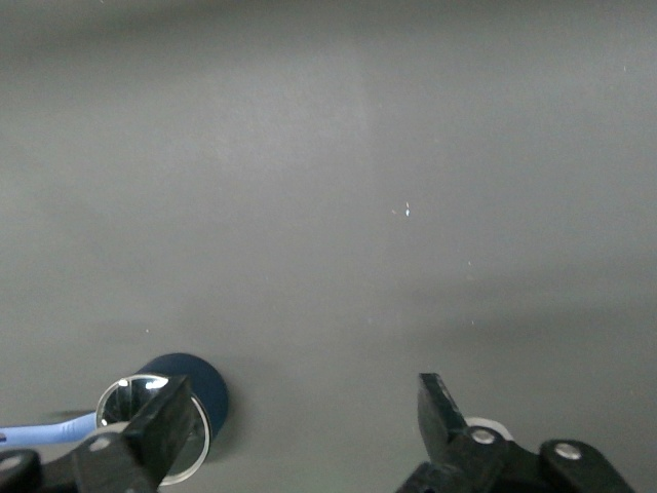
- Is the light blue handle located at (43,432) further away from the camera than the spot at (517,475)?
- yes
